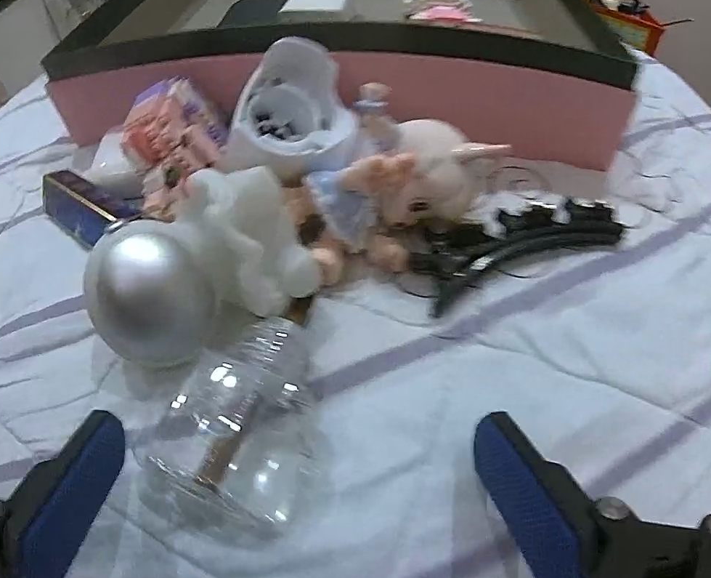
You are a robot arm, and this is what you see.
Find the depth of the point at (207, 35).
6.2 inches.
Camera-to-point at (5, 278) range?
6.1 inches.
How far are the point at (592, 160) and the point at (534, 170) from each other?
1.3 inches.
